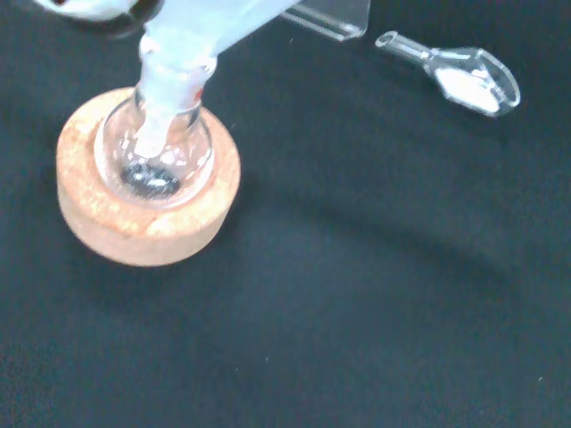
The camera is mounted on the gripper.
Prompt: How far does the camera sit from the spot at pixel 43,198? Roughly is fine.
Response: 25 centimetres

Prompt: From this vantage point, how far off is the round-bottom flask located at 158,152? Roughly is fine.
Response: 23 centimetres

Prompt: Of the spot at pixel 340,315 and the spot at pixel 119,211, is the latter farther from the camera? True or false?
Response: false

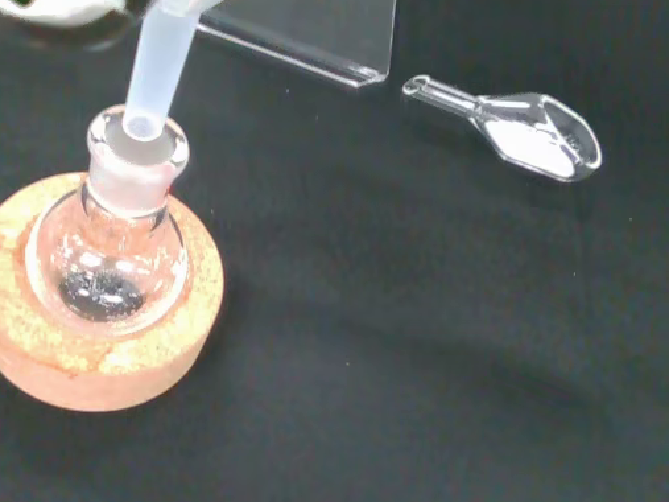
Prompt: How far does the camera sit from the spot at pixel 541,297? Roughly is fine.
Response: 37 centimetres

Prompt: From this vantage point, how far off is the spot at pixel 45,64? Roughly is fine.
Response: 34 centimetres

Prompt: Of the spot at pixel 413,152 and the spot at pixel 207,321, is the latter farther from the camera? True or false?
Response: false

